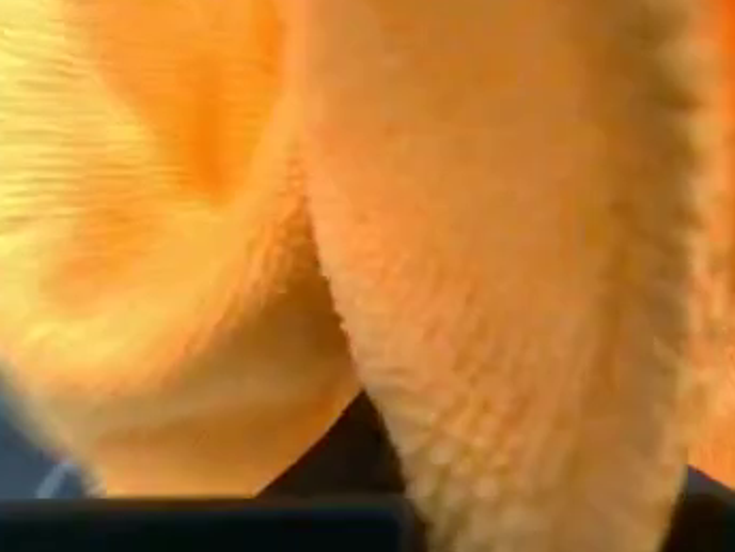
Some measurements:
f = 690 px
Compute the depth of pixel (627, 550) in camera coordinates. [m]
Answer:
0.048 m
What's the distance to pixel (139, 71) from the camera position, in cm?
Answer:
14.0 cm
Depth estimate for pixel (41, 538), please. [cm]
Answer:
3.6 cm
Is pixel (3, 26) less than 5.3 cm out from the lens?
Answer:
nope
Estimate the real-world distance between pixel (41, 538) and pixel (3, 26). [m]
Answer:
0.124 m
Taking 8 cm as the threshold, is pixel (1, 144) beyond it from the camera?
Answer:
yep
